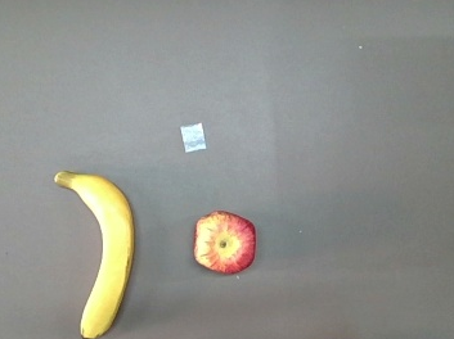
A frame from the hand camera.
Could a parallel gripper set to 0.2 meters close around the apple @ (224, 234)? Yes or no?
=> Yes
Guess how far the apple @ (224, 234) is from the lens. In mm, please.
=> Around 514 millimeters
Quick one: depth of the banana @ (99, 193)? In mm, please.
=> Around 542 millimeters
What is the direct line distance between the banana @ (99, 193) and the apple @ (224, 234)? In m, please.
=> Around 0.144 meters
